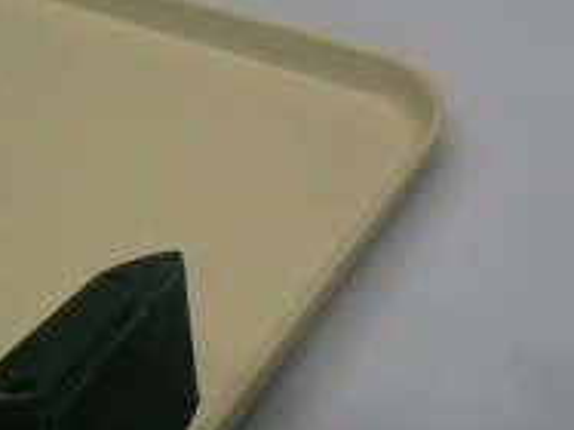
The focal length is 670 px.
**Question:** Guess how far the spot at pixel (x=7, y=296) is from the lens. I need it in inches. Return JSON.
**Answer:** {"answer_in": 6.7}

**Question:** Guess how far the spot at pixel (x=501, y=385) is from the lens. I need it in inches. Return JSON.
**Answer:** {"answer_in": 5.6}

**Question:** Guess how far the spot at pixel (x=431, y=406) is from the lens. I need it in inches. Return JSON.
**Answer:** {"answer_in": 5.5}

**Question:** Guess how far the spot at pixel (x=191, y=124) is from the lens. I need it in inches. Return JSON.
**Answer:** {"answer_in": 8.5}

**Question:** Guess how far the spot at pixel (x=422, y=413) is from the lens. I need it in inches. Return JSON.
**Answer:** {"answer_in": 5.5}

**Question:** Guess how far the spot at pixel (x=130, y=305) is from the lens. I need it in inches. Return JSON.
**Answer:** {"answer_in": 3.2}

